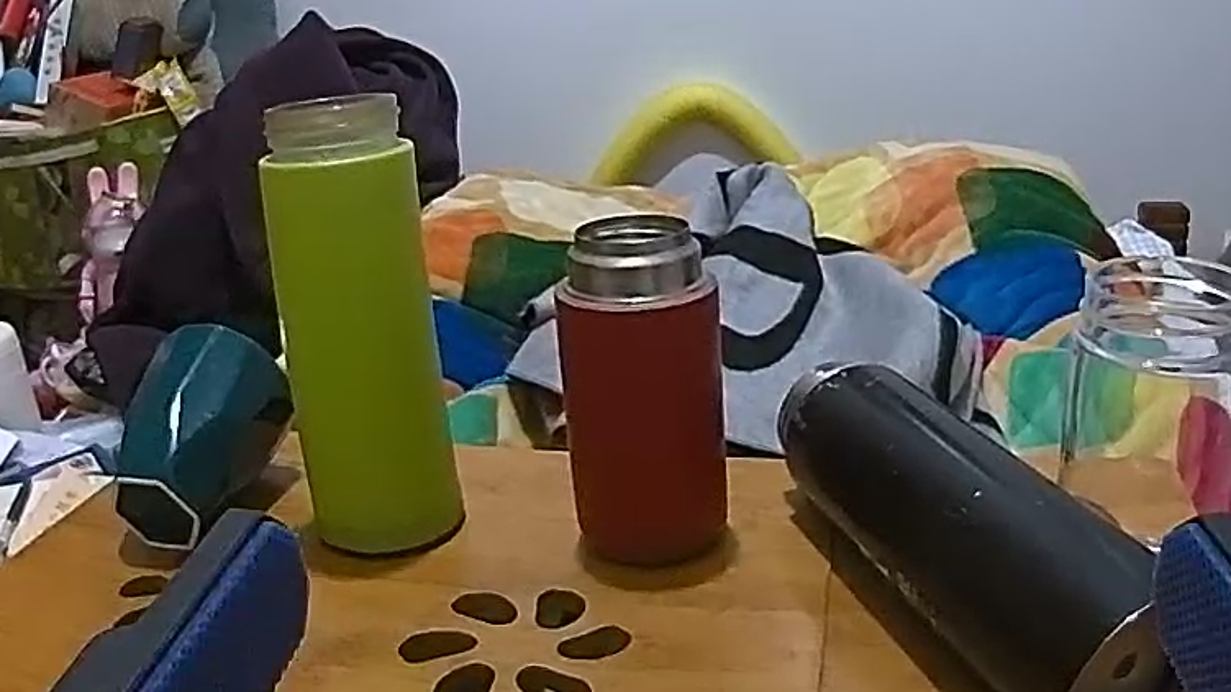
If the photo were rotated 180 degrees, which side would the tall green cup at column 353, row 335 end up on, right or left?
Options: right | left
right

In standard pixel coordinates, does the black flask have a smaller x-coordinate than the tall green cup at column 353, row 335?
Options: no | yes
no

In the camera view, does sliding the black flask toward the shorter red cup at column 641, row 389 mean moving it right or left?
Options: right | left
left

